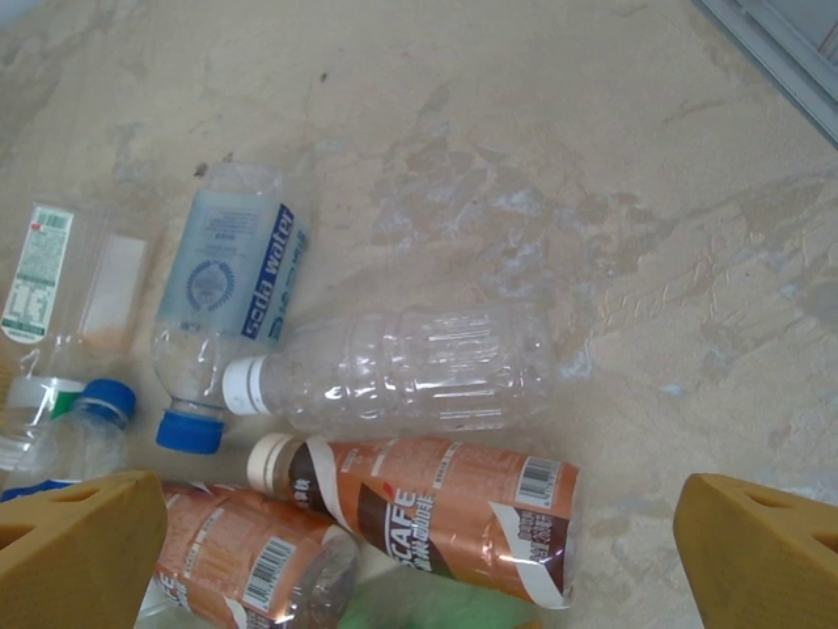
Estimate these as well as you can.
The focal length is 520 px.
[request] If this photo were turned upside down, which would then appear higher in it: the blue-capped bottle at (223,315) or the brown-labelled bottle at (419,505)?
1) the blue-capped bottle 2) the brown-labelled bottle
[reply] 2
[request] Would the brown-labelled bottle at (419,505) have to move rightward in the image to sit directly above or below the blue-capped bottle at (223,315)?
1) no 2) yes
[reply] 1
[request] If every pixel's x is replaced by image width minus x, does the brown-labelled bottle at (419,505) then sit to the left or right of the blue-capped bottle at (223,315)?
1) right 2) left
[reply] 2
